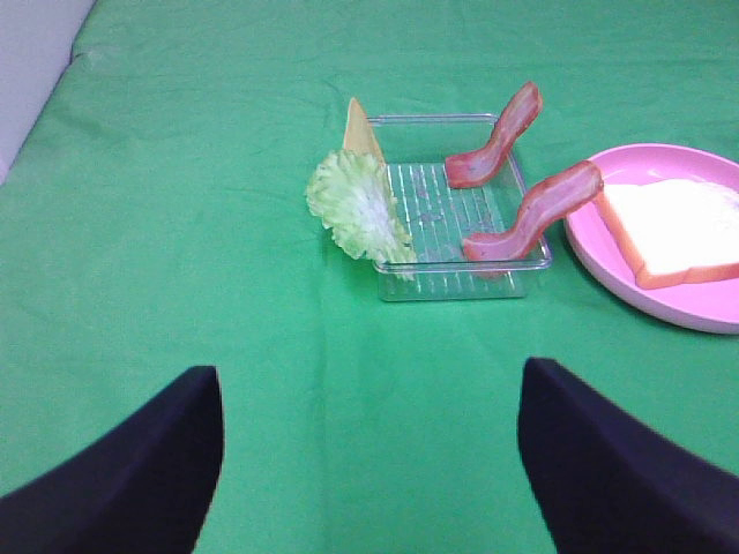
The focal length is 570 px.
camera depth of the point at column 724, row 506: 67 millimetres
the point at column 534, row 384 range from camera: 111 millimetres
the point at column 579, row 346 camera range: 432 millimetres
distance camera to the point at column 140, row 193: 530 millimetres
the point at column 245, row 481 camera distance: 356 millimetres
